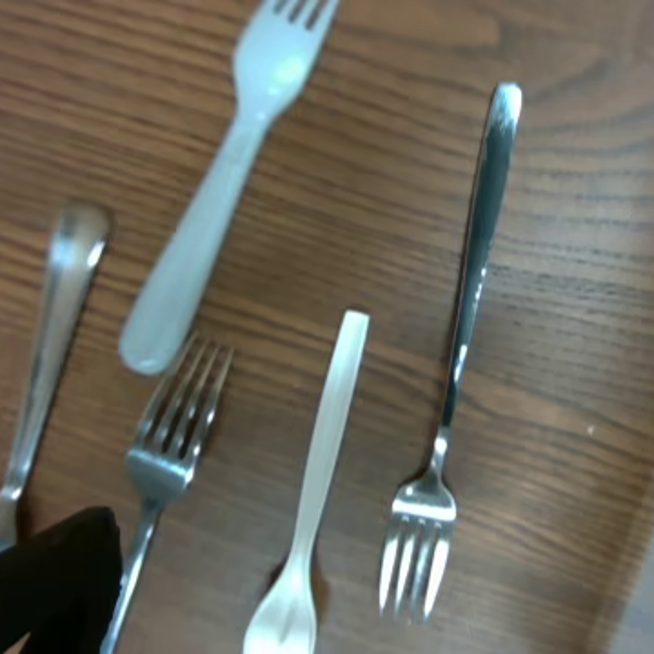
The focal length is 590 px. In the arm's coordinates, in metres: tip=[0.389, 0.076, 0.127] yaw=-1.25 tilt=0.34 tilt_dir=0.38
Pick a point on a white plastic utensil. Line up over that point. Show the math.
White plastic utensil: at (282, 39)
Going straight down, the gripper lands at: (415, 380)
Error right in the picture ≈ -0.048 m
Error up in the picture ≈ 0.119 m
Picture right, in the arm's axes = (cos(yaw), sin(yaw)) = (cos(-1.25), sin(-1.25)) = (0.315, -0.949)
Picture up, in the arm's axes = (-sin(yaw), cos(yaw)) = (0.949, 0.315)
Move = error right · picture right + error up · picture up = -0.048 · (0.315, -0.949) + 0.119 · (0.949, 0.315) = (0.098, 0.083) m
Goal = tip + move = (0.389, 0.076) + (0.098, 0.083) = (0.487, 0.159) m
Length of the move = √(0.098² + 0.083²) = 0.128 m
Already lined up (within 0.02 m)? 0.128 ≥ 0.02, so no
